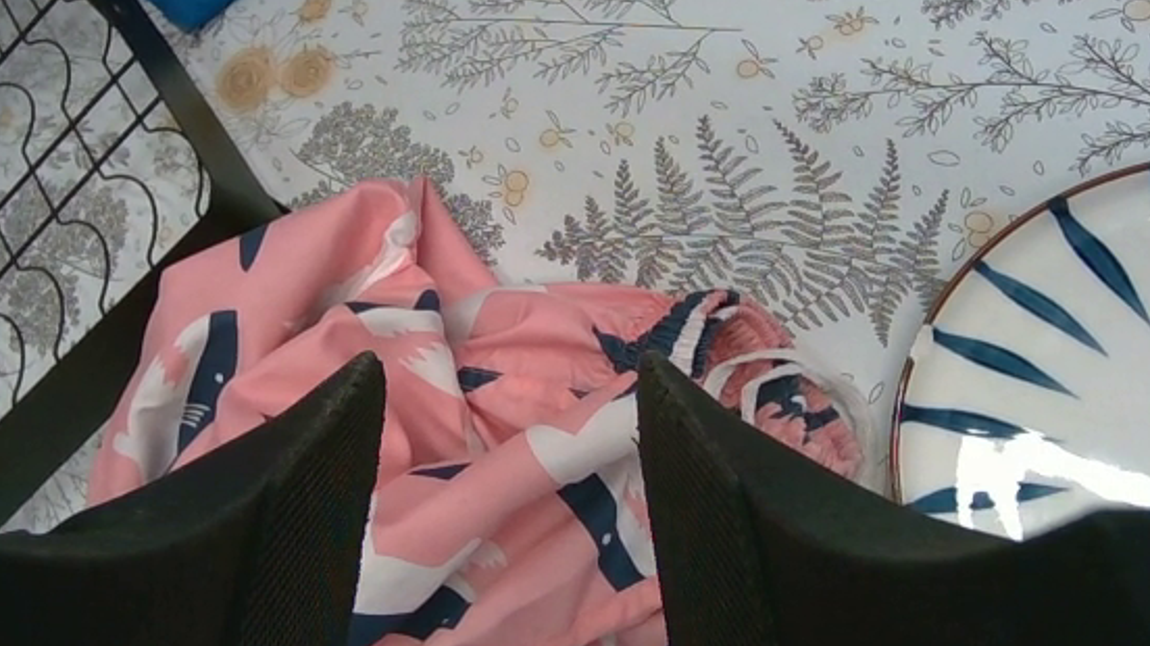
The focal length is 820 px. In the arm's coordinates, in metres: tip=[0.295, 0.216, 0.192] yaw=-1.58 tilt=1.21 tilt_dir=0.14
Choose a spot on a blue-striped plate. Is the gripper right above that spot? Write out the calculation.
Blue-striped plate: at (1040, 392)
Spot straight below the gripper: (695, 450)
Offset right in the picture: about 0.114 m
Offset up in the picture: about 0.013 m
Picture right, in the arm's axes = (cos(yaw), sin(yaw)) = (cos(-1.58), sin(-1.58)) = (-0.009, -1.000)
Picture up, in the arm's axes = (-sin(yaw), cos(yaw)) = (1.000, -0.009)
Move = offset right * picture right + offset up * picture up = 0.114 * (-0.009, -1.000) + 0.013 * (1.000, -0.009) = (0.012, -0.114) m
New position = tip + move = (0.295, 0.216) + (0.012, -0.114) = (0.307, 0.102) m
Length of the move = sqrt(0.012^2 + (-0.114)^2) = 0.115 m
Lined up (within 0.02 m)? 0.115 >= 0.02, so no
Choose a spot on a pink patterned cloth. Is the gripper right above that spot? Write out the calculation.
Pink patterned cloth: at (507, 632)
Spot straight below the gripper: (695, 450)
Offset right in the picture: about -0.046 m
Offset up in the picture: about -0.057 m
Picture right, in the arm's axes = (cos(yaw), sin(yaw)) = (cos(-1.58), sin(-1.58)) = (-0.009, -1.000)
Picture up, in the arm's axes = (-sin(yaw), cos(yaw)) = (1.000, -0.009)
Move = offset right * picture right + offset up * picture up = -0.046 * (-0.009, -1.000) + (-0.057) * (1.000, -0.009) = (-0.057, 0.047) m
New position = tip + move = (0.295, 0.216) + (-0.057, 0.047) = (0.238, 0.263) m
Length of the move = sqrt((-0.057)^2 + 0.047^2) = 0.074 m
Lined up (within 0.02 m)? 0.074 >= 0.02, so no
